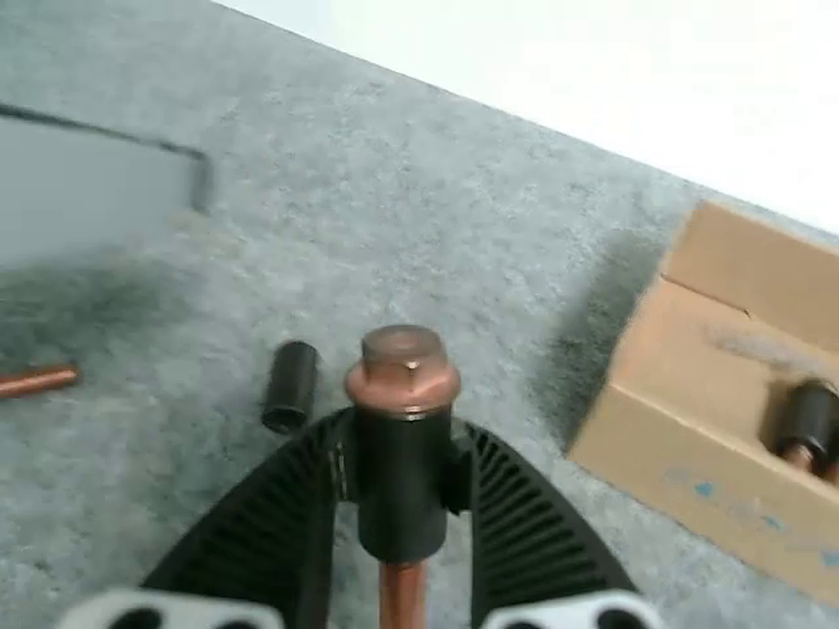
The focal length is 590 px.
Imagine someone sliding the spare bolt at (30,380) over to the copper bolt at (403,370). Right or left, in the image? right
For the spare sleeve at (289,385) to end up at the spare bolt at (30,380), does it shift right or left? left
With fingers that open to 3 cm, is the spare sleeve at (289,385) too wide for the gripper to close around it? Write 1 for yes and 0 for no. 0
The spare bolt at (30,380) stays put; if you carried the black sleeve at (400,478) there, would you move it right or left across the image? left
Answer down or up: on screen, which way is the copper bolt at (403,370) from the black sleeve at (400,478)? up
